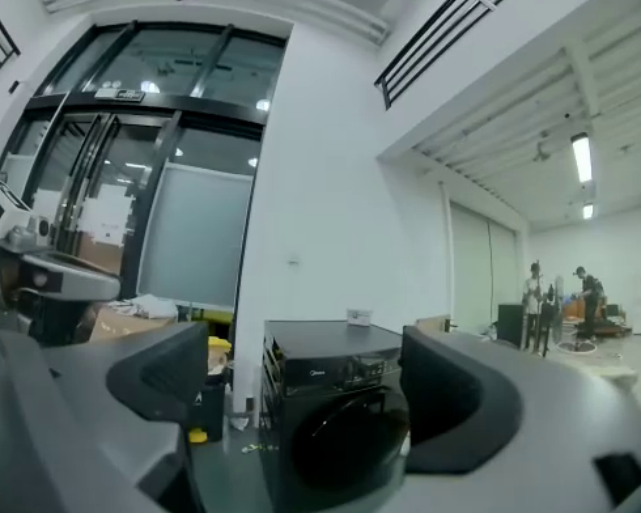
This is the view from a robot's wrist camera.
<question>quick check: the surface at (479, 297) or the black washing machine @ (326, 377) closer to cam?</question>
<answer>black washing machine @ (326, 377)</answer>
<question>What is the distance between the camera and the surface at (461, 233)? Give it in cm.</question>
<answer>263.2</answer>
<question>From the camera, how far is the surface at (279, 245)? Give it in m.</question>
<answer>1.497</answer>
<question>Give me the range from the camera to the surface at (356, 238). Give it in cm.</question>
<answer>177.0</answer>
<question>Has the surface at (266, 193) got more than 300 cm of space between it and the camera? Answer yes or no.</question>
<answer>No</answer>
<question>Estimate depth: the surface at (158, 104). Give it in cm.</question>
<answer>129.9</answer>
